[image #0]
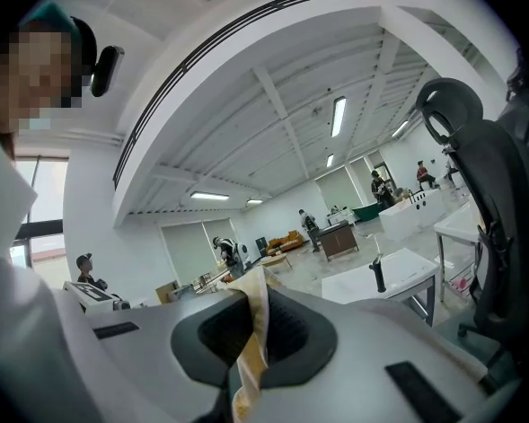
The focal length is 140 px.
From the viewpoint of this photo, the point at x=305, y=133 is 9ft away.
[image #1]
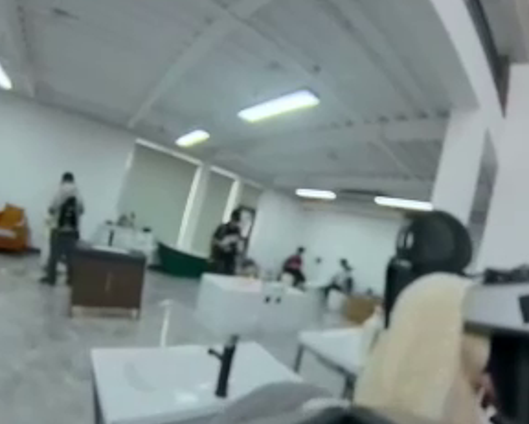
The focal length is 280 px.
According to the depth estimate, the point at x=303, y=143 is 13ft from the camera.
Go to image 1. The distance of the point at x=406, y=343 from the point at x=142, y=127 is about 19ft.
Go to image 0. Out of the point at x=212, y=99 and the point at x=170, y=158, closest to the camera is the point at x=212, y=99.
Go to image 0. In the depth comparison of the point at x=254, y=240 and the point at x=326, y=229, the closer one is the point at x=326, y=229.
